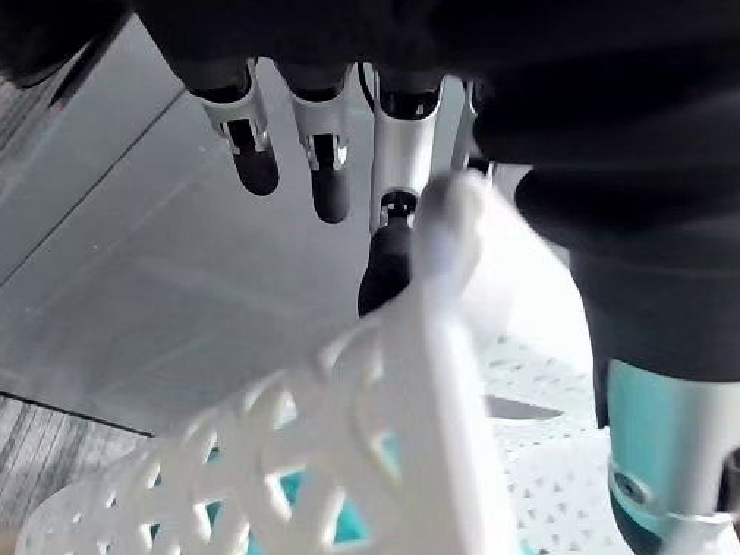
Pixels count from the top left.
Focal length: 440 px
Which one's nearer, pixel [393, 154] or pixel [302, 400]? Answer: pixel [302, 400]
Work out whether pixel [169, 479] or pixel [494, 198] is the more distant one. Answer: pixel [169, 479]
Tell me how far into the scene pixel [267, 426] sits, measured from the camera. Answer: 9.7 cm
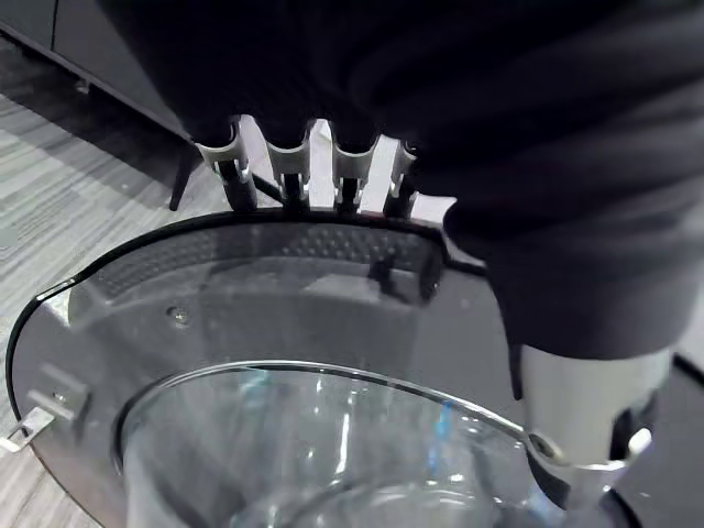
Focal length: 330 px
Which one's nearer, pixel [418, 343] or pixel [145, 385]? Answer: pixel [418, 343]
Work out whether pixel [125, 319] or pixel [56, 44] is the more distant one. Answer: pixel [56, 44]
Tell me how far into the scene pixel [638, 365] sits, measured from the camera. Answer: 6.1 cm
